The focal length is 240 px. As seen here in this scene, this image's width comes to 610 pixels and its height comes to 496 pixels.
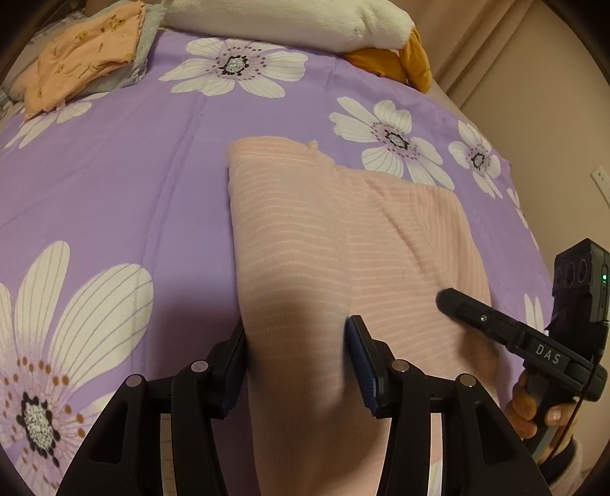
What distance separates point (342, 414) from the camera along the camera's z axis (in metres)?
0.091

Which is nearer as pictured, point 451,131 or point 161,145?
point 161,145

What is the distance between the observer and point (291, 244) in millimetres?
117

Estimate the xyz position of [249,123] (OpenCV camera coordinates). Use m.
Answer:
(-0.061, -0.157, 0.229)

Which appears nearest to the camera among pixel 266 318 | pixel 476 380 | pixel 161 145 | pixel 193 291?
pixel 476 380

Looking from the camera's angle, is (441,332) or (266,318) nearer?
(266,318)

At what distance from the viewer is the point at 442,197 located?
0.194 metres

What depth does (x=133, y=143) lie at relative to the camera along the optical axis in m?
0.166

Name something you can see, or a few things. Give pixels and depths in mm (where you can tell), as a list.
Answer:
- purple daisy bedspread (114, 171): 145 mm
- orange cushion (400, 61)
- white plush pillow (286, 15)

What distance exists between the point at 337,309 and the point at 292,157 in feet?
0.369

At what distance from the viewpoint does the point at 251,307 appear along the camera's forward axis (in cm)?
10.7

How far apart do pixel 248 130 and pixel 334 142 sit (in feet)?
0.345

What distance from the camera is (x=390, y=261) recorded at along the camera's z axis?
0.150m

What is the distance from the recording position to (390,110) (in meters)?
0.370

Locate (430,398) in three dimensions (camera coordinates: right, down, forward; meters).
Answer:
(0.045, 0.048, 0.064)

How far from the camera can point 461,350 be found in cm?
13.8

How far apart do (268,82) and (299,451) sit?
44.3 centimetres

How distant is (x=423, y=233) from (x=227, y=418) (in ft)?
0.615
